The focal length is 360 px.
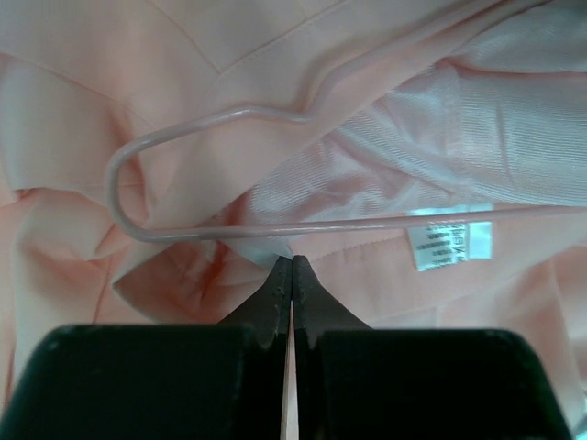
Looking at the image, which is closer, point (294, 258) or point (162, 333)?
point (162, 333)

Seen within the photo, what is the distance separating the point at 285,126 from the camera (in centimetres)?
14.1

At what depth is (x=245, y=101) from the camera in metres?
0.140

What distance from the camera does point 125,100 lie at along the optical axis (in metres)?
0.160

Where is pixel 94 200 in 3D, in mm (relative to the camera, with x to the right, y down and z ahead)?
(-90, -7, 162)

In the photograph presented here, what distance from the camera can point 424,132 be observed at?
0.152 meters

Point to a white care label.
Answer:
(449, 243)

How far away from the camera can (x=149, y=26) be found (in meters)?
0.150

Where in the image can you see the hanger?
[229, 112]

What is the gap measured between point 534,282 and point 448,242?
0.064 m

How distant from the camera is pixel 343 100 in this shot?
0.142 meters

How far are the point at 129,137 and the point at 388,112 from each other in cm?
11.6

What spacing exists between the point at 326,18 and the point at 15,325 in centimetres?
19.2

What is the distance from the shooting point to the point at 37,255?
0.163 metres

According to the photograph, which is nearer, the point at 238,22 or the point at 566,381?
the point at 238,22

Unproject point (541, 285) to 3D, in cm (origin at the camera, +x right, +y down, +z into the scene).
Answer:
(13.7, 3.9, 19.5)

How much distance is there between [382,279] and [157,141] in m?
0.120

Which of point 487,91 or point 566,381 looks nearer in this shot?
point 487,91

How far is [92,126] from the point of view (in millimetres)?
157

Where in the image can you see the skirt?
(183, 46)
